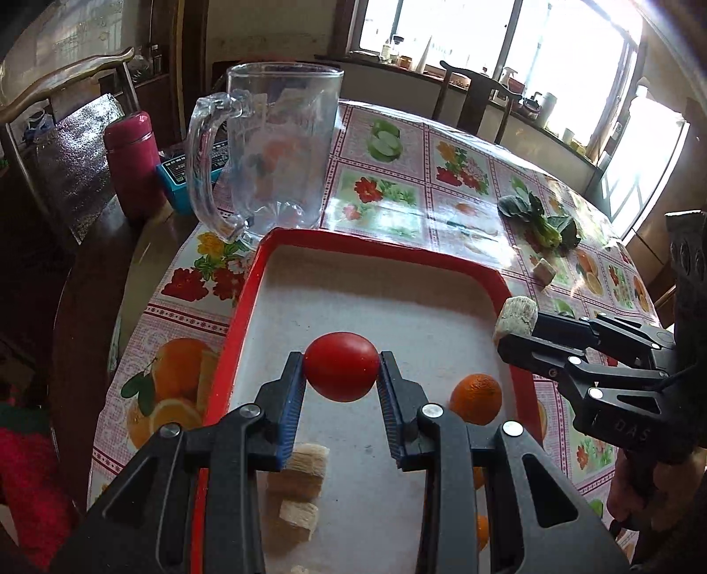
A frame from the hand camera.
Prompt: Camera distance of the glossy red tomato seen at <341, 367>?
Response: 4.1 inches.

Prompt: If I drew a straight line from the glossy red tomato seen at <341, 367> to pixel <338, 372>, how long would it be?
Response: 0.1 inches.

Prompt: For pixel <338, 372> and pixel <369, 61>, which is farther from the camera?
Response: Pixel <369, 61>.

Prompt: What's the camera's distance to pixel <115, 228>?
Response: 10.5 inches.

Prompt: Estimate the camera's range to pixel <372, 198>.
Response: 11.7 inches.

